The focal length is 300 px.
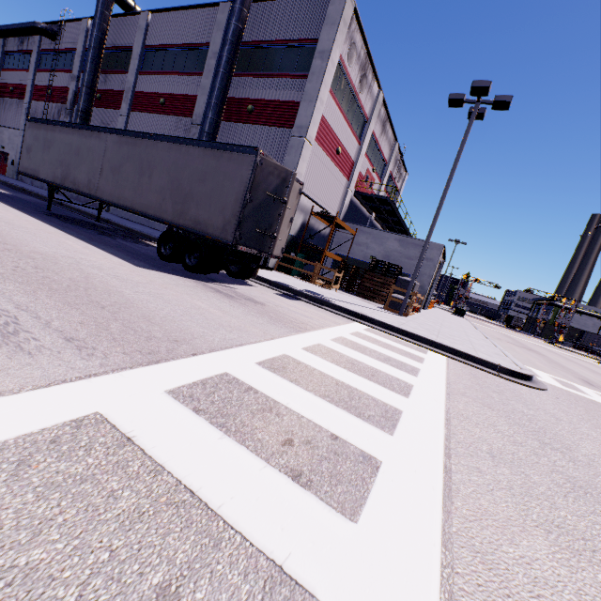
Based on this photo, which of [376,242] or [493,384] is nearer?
[493,384]

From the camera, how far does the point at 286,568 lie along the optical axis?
60.0 inches

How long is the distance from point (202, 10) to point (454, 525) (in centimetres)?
2848

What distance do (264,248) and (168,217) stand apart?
3.57 meters

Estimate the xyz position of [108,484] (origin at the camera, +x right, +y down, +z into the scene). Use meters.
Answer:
(-1.07, 1.02, 1.67)

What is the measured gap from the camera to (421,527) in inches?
81.5

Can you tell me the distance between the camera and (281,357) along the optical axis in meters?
4.51

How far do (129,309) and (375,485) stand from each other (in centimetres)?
403

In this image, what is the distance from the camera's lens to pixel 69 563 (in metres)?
1.27

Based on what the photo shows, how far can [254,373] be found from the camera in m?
3.67

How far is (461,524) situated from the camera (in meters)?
2.22

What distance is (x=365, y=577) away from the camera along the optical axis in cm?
161

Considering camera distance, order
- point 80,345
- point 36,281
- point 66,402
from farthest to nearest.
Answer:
point 36,281 → point 80,345 → point 66,402

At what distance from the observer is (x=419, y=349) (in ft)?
28.4

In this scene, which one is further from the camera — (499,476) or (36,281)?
(36,281)

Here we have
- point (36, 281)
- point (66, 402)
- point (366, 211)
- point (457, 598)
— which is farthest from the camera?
point (366, 211)

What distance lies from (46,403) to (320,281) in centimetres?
1859

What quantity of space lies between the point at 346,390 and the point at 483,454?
66.2 inches

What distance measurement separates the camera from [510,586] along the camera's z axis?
1.83m

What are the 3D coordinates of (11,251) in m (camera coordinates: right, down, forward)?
(-5.39, -0.92, 5.61)

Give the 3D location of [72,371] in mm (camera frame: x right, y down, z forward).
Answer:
(-1954, 608, 2578)

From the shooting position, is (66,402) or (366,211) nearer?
(66,402)

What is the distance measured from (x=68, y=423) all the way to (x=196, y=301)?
4279mm
